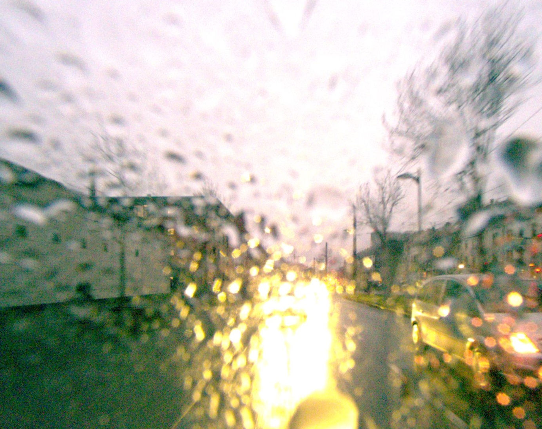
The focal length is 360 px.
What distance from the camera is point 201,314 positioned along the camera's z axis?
16.7 metres

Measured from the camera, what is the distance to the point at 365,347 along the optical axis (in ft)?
26.7

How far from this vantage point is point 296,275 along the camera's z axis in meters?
14.3

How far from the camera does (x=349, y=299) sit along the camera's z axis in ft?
92.8

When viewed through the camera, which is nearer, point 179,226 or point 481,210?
point 481,210

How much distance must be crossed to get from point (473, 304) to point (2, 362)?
9.25 meters

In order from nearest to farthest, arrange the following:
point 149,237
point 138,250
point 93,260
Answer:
point 93,260, point 138,250, point 149,237

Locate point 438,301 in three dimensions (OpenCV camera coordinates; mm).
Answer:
(3033, 1554, 6116)

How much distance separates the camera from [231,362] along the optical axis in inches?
283

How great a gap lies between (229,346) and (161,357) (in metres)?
2.04

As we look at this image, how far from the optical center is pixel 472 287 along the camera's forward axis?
19.8 feet

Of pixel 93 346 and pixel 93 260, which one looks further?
pixel 93 260

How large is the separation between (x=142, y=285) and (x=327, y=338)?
73.1 ft

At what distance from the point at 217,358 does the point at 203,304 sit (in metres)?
15.6

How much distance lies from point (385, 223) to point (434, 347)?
18.4 metres

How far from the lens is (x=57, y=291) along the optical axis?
1860 centimetres

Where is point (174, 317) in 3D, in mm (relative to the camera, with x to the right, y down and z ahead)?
(-4198, 4566, 15434)

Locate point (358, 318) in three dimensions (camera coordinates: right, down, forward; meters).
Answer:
(3.79, 4.42, 14.61)

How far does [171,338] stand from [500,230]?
232 feet

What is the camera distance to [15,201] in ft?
54.9

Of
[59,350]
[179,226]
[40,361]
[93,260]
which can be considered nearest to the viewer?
[40,361]

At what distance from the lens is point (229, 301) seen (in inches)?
969

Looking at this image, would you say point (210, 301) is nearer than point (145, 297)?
Yes
